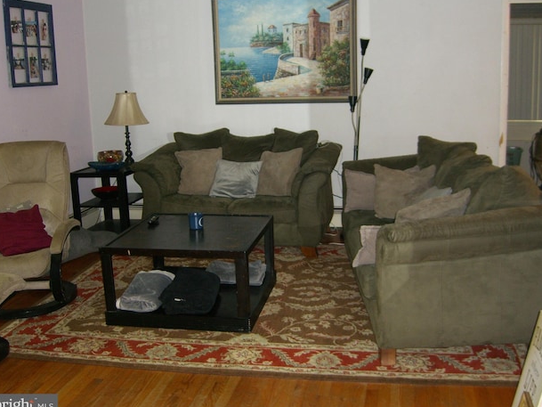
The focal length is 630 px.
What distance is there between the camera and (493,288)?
318 cm

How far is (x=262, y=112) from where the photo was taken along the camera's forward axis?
6090 millimetres

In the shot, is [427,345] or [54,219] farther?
[54,219]

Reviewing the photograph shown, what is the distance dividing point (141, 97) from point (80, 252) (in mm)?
2109

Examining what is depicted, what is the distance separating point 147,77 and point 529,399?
16.1 ft

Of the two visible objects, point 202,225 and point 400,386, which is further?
point 202,225

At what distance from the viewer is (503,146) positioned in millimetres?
5863

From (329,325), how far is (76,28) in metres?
4.02

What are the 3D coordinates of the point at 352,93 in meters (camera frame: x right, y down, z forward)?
(0.76, -1.03, 5.88)

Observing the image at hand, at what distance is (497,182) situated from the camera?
133 inches

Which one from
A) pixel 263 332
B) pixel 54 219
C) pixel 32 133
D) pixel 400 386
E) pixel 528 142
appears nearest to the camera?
pixel 400 386

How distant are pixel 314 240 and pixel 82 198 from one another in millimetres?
2581

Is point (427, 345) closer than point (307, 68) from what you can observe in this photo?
Yes

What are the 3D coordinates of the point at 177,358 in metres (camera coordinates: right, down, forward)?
(-0.52, 0.85, 3.48)

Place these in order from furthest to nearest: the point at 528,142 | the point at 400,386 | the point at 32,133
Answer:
the point at 528,142 → the point at 32,133 → the point at 400,386

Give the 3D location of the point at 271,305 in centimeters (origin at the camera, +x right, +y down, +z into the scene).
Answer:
(0, 68, 416)

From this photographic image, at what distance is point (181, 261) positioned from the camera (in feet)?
16.9

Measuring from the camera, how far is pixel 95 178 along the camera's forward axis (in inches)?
256

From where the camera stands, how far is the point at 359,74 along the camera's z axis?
5852mm

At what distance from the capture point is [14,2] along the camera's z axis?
16.8 ft

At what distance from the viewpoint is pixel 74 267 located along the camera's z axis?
16.9 feet

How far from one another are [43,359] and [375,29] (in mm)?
3991

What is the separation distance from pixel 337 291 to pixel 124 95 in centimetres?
282
